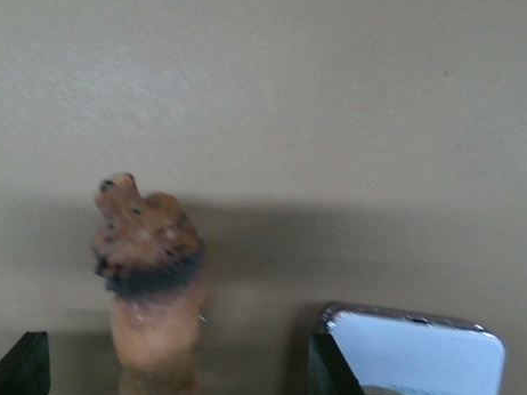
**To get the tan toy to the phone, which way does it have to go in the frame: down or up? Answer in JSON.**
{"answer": "down"}

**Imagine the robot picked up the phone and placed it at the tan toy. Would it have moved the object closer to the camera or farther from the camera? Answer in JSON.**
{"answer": "closer"}

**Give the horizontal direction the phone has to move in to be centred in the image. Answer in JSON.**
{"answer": "left"}

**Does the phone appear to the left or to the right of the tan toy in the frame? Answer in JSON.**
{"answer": "right"}

